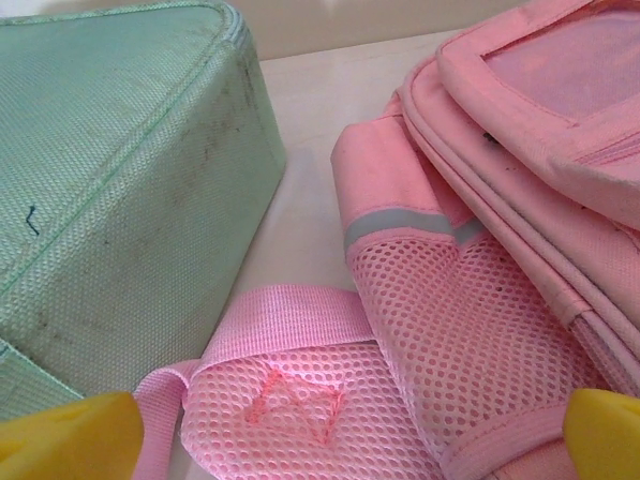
Are the jaws nearer the strap at pixel (277, 318) or the soft pink backpack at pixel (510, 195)?

the strap

